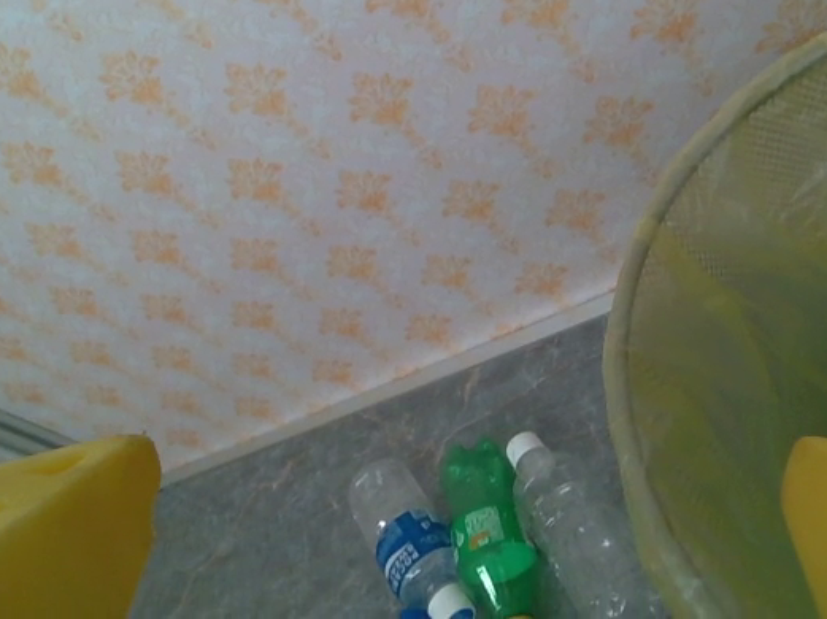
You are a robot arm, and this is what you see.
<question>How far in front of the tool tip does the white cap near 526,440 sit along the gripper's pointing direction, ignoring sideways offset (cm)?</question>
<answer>31.4 centimetres.</answer>
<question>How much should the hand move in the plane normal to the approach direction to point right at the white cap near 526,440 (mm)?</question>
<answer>Right 44 millimetres / down 303 millimetres.</answer>
